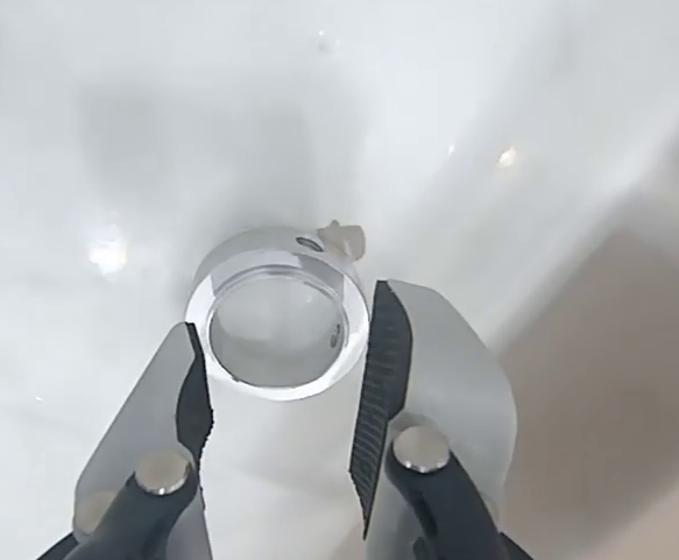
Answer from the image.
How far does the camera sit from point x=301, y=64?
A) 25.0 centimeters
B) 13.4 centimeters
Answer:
B
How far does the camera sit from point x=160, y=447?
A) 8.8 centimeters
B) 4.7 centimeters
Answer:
A
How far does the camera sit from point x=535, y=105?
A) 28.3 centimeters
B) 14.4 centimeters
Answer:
B
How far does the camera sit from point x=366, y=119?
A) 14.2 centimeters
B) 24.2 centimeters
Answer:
A
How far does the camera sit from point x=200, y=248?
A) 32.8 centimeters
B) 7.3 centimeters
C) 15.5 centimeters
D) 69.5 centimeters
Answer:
C
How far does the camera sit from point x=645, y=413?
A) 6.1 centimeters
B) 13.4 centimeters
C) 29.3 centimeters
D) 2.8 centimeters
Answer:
B
